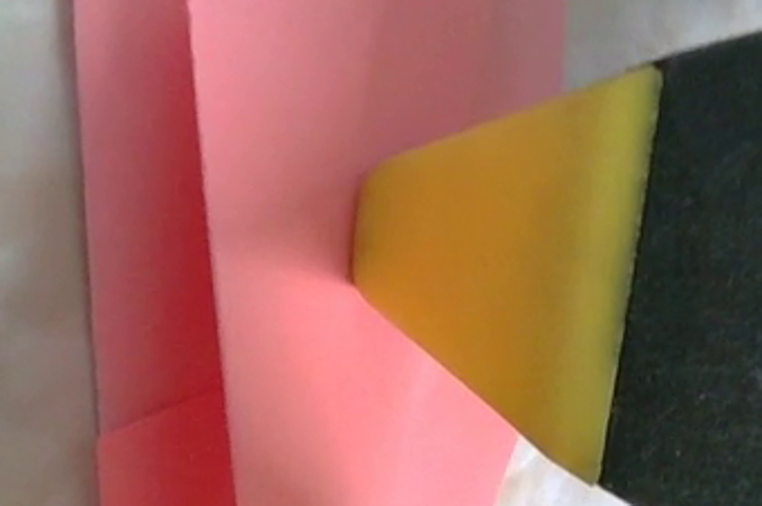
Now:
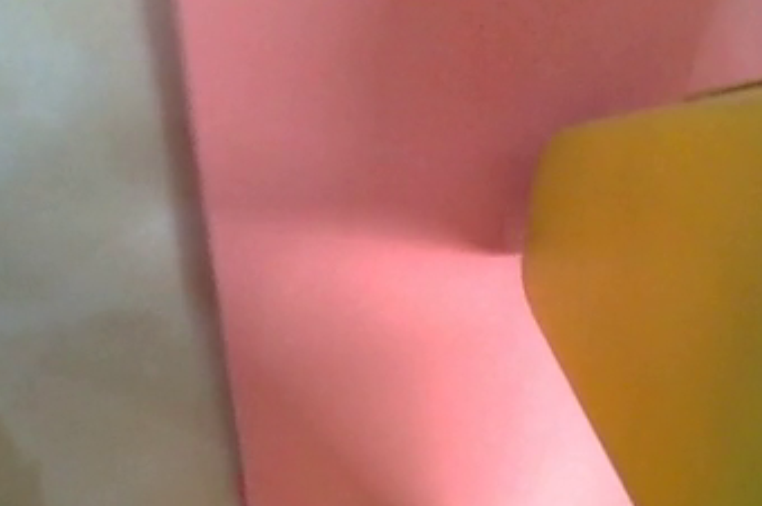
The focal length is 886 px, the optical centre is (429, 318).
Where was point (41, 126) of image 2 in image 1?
out of view
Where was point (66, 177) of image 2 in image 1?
out of view
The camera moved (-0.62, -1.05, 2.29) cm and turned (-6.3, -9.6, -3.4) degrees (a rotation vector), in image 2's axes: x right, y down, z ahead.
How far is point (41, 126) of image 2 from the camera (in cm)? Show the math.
Match in image 1: out of view, so can't triangulate
Depth ≈ 6.0 cm
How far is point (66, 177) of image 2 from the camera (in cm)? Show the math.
Match in image 1: out of view, so can't triangulate
Depth ≈ 6.2 cm
